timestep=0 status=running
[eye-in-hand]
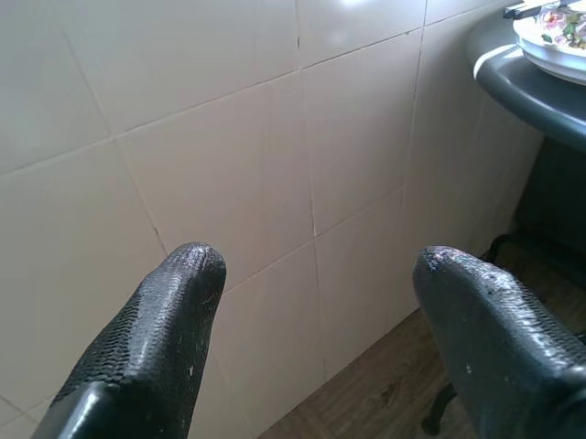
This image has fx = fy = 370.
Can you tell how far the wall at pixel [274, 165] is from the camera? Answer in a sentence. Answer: The depth is 43.5 centimeters.
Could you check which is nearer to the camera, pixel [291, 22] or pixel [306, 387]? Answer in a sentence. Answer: It looks like pixel [291, 22] is nearer.
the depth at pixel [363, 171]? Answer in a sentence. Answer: The camera is 53.8 centimeters from pixel [363, 171].
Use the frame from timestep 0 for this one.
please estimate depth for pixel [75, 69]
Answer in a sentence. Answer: That's 28.4 centimeters.
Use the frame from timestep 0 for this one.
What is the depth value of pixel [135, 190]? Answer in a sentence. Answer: Its depth is about 36.0 centimeters.
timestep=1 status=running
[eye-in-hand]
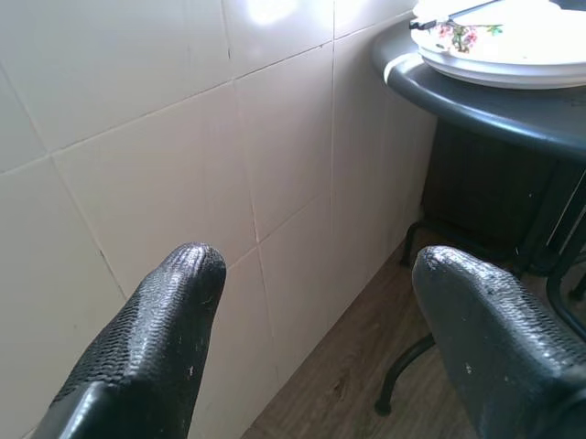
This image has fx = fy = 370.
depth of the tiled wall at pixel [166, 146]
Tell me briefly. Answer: 37.7 centimeters from the camera.
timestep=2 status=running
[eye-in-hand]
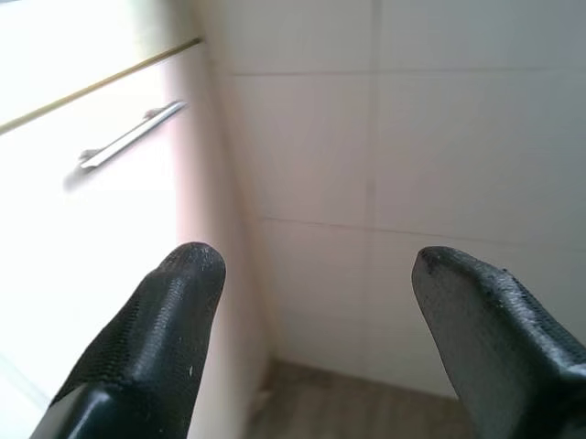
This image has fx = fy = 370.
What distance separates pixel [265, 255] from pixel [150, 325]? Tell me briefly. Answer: Roughly 70.9 centimeters in a straight line.
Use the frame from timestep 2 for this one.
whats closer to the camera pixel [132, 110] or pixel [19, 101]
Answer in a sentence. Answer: Pretty sure it's pixel [19, 101].
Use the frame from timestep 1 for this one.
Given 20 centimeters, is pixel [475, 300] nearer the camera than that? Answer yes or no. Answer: Yes
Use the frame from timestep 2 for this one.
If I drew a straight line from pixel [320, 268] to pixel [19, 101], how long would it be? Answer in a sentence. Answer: It comes to 55.7 centimeters.
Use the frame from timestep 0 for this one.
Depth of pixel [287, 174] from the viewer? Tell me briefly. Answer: Maybe 45.3 centimeters.
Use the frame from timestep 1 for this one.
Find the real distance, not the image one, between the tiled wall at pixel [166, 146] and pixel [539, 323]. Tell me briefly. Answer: Straight line: 37.1 centimeters.
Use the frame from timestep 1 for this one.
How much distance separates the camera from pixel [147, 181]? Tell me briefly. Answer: Around 37.5 centimeters.
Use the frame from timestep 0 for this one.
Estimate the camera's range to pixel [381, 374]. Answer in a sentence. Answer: It's roughly 82.8 centimeters from the lens.
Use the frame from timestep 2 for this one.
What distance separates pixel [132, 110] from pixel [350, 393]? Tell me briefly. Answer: Approximately 74.2 centimeters.
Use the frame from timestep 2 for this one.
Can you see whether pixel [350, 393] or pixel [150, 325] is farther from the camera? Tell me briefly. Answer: Pixel [350, 393].
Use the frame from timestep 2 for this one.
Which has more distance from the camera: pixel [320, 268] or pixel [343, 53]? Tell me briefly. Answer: pixel [320, 268]
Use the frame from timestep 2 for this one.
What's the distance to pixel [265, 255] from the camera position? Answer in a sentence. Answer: Its depth is about 76.9 centimeters.
